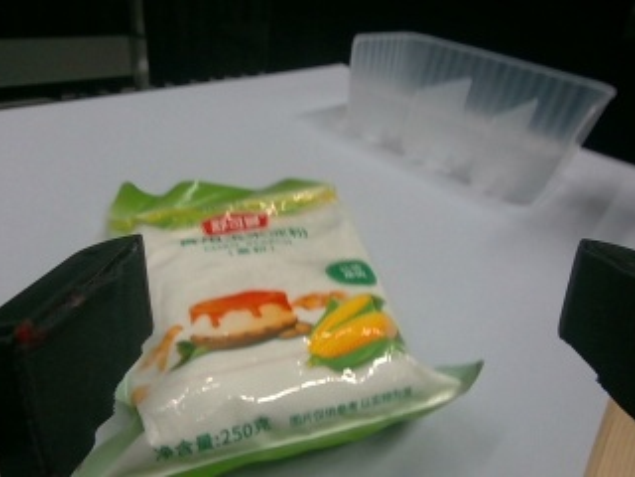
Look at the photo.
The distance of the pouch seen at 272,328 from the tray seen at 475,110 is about 42.8 centimeters.
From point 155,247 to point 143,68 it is 176.6 centimeters.
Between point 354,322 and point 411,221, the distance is 17.8 centimeters.
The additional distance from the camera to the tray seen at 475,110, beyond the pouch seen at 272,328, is 33.2 centimeters.
